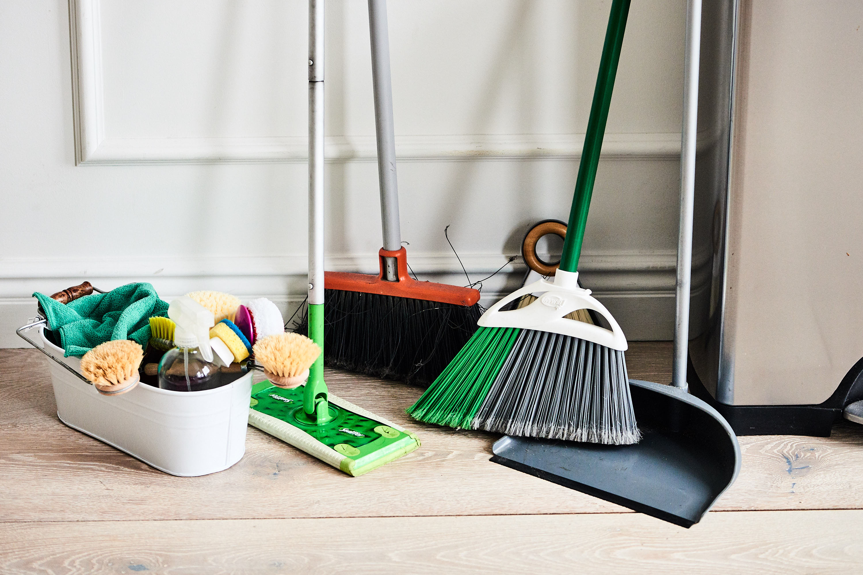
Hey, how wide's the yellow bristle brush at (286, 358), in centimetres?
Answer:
7.7 cm
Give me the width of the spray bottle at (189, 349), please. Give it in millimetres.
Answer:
64 mm
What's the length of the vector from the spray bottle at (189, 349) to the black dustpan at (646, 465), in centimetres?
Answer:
63.4 cm
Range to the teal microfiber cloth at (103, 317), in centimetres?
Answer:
138.4 cm
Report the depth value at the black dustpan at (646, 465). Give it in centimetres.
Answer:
126.1 cm
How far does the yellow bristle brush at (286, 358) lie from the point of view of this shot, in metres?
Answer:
1.176 m
